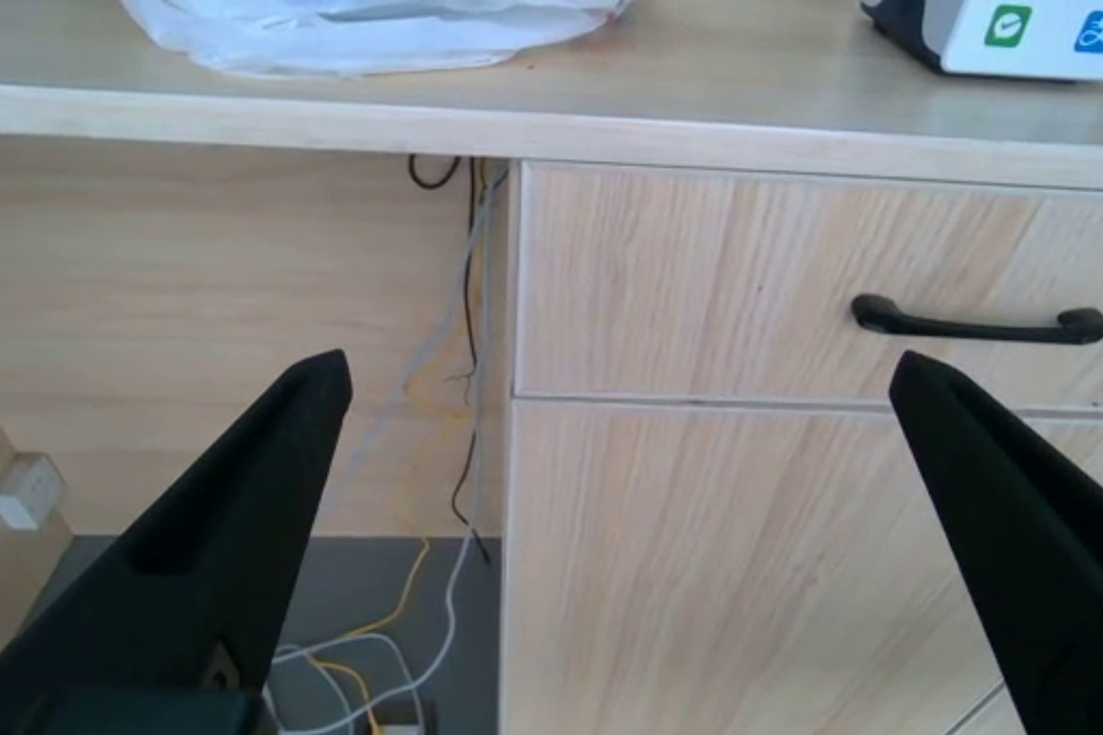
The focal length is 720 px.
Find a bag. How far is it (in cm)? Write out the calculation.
Position in the image: (242, 35)
Edges: (151, 37), (574, 37)
Apparent size = 574 − 151 = 423 px
True size ≈ 16.6 cm
Depth = focal length × true size / apparent size = 720 × 16.6 / 423 = 28.3 cm
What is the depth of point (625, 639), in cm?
54.5
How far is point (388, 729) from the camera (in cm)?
104.6
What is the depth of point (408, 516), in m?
1.226
